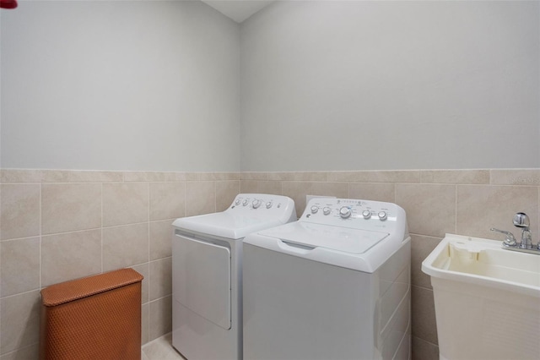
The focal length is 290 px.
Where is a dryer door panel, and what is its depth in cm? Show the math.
Location: (202, 278)
Edge pixels: (185, 235), (225, 329)
Span in pixels = sqrt((225 - 185)**2 + (329 - 235)**2) = 102 px
True span ~ 57.2 cm
Distance = focal length * true span / span in pixels = 290 * 57.2 / 102 = 162.6 cm
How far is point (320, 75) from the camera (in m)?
2.026
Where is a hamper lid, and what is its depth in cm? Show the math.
Location: (88, 286)
Edge pixels: (41, 298), (140, 274)
Span in pixels = sqrt((140 - 41)**2 + (298 - 274)**2) = 102 px
True span ~ 54.5 cm
Distance = focal length * true span / span in pixels = 290 * 54.5 / 102 = 155.0 cm
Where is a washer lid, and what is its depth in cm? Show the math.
Location: (326, 237)
Edge pixels: (261, 231), (386, 237)
Span in pixels = sqrt((386 - 261)**2 + (237 - 231)**2) = 125 px
True span ~ 59.5 cm
Distance = focal length * true span / span in pixels = 290 * 59.5 / 125 = 138.0 cm
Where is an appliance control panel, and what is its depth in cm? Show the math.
Location: (353, 213)
Edge pixels: (304, 210), (404, 216)
Span in pixels = sqrt((404 - 304)**2 + (216 - 210)**2) = 100 px
True span ~ 56.6 cm
Distance = focal length * true span / span in pixels = 290 * 56.6 / 100 = 164.1 cm
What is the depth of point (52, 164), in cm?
157.3
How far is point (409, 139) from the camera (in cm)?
165.4
